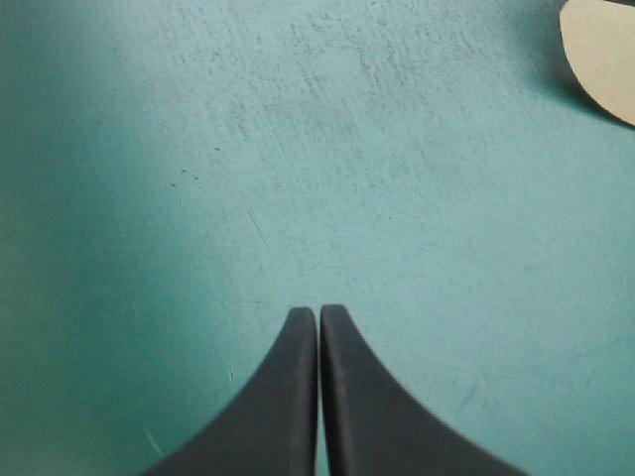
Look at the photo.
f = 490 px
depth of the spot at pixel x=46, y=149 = 36.1 centimeters.
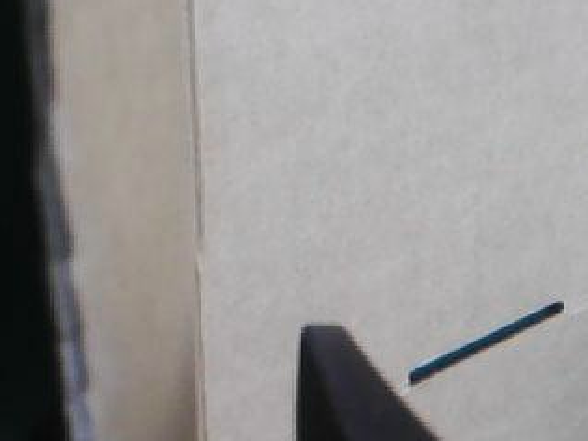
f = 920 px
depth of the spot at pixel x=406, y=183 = 20.5 centimeters.
